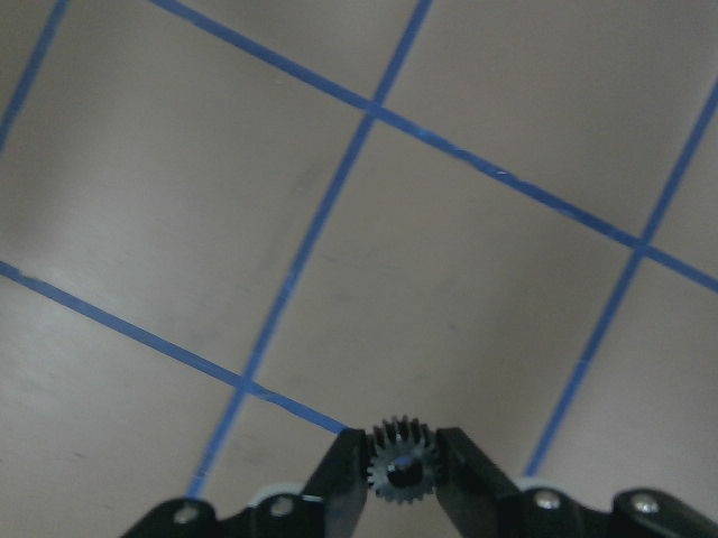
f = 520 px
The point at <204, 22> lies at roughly 39.4 centimeters from the camera.
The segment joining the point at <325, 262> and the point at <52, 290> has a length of 21.5 centimeters.
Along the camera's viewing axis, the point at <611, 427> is 42.6 centimeters out.
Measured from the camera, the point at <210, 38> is 39.4 centimeters away.
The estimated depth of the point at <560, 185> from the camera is 40.9 centimeters.
